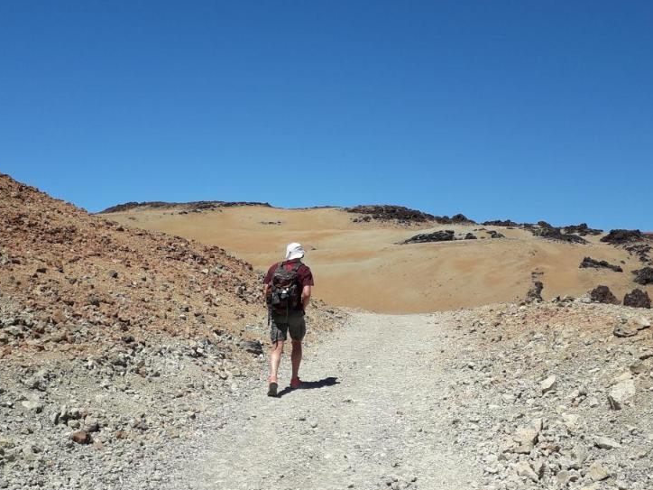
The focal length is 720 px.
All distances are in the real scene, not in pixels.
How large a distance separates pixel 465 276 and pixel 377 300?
5.08 metres

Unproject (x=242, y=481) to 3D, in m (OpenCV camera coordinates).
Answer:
(-0.88, 2.47, 7.41)

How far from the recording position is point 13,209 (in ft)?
54.8

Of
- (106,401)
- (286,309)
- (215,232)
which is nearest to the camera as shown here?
(106,401)

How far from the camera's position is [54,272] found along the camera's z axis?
13858 mm

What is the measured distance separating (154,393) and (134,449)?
6.97 ft

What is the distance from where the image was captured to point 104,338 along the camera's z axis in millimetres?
11562

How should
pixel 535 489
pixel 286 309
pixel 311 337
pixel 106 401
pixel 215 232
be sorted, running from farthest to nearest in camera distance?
pixel 215 232 > pixel 311 337 > pixel 286 309 > pixel 106 401 > pixel 535 489

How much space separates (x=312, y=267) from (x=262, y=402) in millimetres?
34355

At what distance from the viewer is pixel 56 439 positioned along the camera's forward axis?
7913 mm

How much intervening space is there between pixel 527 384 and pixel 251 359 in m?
5.56

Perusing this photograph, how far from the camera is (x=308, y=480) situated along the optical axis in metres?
7.38

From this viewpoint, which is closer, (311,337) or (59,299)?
(59,299)

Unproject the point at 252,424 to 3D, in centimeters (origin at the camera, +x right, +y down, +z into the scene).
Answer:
(-100, 240, 950)

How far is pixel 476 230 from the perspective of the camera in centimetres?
5803

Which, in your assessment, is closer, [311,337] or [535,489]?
[535,489]

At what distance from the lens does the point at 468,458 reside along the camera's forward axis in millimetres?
8142

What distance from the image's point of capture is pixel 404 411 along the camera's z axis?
34.0 feet

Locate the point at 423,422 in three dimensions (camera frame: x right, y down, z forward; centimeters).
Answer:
(131, 241, 973)

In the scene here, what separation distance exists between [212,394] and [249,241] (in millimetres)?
56874

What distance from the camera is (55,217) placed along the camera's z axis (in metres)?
17.9

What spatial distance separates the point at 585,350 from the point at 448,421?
2.60 metres

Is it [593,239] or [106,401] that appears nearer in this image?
[106,401]
